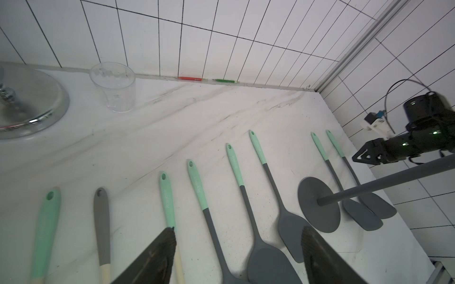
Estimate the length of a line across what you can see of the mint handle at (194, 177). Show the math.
Real span ≈ 10.5 cm
Opposite edges: (189, 159), (205, 208)
Span in pixels = √((205 − 189)² + (208 − 159)²) = 52 px
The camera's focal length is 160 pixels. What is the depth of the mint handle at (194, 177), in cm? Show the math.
Distance from the camera = focal length × real span ÷ span in pixels = 160 × 10.5 ÷ 52 = 32.3 cm
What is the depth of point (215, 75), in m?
0.558
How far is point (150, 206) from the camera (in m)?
0.292
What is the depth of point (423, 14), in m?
0.493
